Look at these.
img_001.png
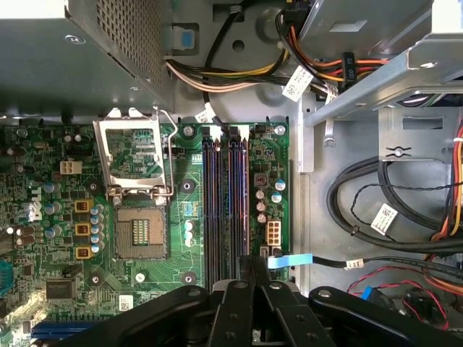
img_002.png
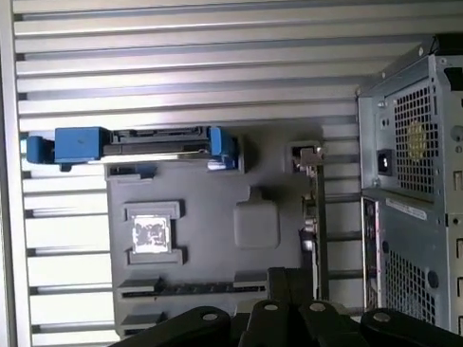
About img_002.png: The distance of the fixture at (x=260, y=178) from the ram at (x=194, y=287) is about 12.5 cm.
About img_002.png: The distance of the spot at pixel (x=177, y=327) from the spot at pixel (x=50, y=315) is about 35.7 cm.
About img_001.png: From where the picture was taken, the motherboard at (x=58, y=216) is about 22.9 cm away.
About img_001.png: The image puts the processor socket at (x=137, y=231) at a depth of 22.8 cm.
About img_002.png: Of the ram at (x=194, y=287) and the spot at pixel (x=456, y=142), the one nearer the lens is the spot at pixel (x=456, y=142).
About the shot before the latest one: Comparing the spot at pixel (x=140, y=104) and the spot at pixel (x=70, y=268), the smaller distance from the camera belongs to the spot at pixel (x=140, y=104).
